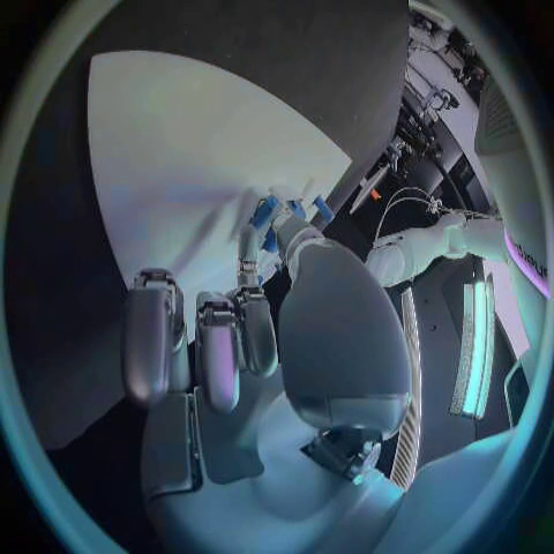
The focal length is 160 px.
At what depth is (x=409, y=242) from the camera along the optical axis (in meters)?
0.317

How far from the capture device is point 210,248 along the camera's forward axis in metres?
0.147

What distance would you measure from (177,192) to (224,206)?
0.046 meters

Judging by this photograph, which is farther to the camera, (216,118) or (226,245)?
(226,245)

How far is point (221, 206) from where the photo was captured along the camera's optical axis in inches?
4.55

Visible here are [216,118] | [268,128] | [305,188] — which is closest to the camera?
[216,118]

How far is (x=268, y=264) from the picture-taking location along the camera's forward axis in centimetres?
36.1

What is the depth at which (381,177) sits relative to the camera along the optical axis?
1.263 meters

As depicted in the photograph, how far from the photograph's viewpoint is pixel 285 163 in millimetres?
135

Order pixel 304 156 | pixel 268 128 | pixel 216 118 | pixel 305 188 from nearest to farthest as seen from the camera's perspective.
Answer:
pixel 216 118, pixel 268 128, pixel 304 156, pixel 305 188

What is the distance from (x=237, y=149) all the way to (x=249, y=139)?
0.41 inches

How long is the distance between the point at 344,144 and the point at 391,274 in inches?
10.59

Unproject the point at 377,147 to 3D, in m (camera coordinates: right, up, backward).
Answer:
(0.326, 0.323, -0.358)

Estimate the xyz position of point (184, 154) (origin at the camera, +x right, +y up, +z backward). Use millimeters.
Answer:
(-47, 51, -64)

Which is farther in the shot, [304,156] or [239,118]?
[304,156]

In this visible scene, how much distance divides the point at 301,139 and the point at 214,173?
89 millimetres

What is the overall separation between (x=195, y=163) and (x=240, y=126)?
0.032 meters

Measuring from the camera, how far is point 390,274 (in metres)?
0.317

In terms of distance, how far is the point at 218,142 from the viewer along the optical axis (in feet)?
0.245

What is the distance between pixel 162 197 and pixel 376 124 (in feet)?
1.263

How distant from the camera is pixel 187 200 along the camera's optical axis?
8.7cm

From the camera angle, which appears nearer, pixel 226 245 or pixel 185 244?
pixel 185 244

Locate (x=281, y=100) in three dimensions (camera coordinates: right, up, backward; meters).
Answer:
(0.005, 0.093, -0.078)
